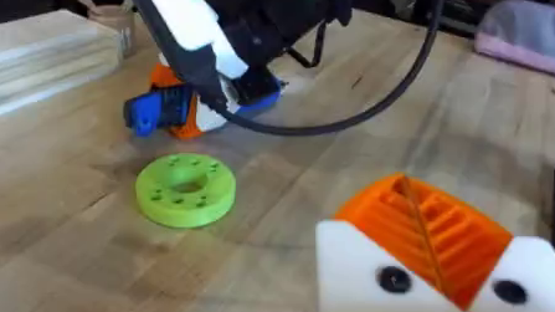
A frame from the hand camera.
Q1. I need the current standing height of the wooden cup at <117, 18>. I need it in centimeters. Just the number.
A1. 6.0

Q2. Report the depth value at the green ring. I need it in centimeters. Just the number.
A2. 42.1

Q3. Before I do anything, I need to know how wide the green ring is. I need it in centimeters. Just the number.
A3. 8.5

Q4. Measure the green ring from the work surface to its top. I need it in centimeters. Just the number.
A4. 2.1

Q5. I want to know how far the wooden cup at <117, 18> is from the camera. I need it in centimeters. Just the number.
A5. 61.3

